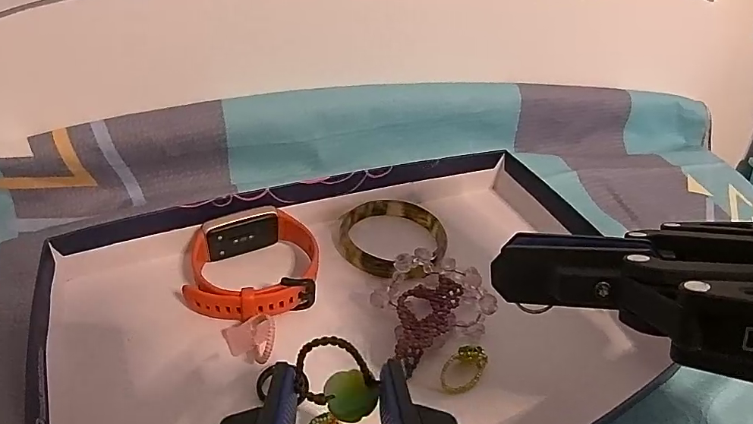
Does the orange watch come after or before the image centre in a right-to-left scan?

After.

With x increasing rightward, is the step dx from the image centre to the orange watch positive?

No.

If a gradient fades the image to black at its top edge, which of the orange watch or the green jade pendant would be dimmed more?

The orange watch.

